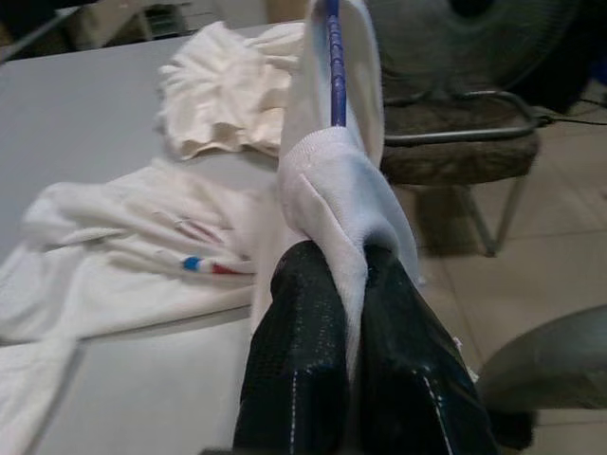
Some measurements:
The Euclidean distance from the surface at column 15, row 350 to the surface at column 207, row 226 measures 167 mm.
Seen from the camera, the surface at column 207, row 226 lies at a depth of 337 mm.
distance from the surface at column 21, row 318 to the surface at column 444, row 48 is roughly 932 mm
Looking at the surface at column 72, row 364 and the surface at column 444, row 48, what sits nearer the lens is the surface at column 72, row 364.
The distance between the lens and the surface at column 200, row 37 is 681 mm.
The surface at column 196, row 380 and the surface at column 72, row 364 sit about 99 mm from each other.
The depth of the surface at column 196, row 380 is 257 mm.
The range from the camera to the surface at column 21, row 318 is 296 mm.
